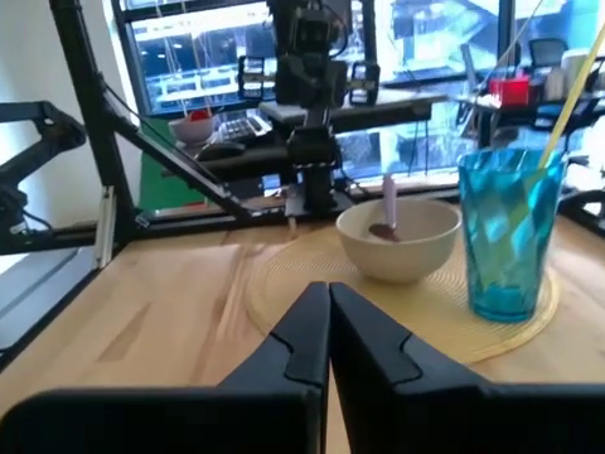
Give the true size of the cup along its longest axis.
Around 17.1 cm
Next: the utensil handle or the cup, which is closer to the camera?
The cup
